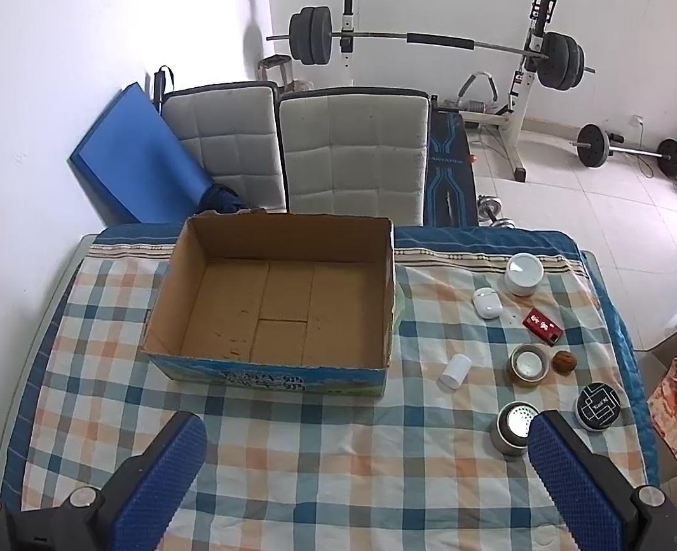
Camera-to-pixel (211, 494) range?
0.46 m
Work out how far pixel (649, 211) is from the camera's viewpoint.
1.83 m
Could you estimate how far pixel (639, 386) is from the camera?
0.50 m
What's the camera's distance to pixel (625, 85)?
1.83 m
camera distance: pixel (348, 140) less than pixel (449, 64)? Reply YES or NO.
YES
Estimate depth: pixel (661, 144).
2.04 m
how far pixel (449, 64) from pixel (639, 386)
2.07 m
